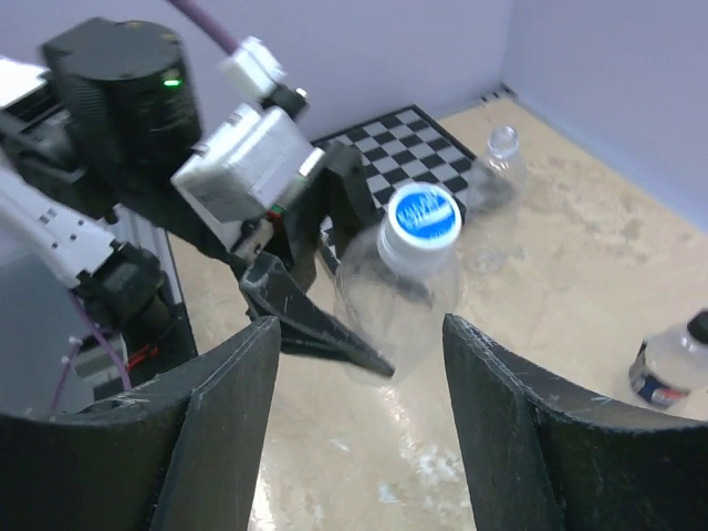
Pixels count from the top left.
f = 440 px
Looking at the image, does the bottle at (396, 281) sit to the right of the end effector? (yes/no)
Yes

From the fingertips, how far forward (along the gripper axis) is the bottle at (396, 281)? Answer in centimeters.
5

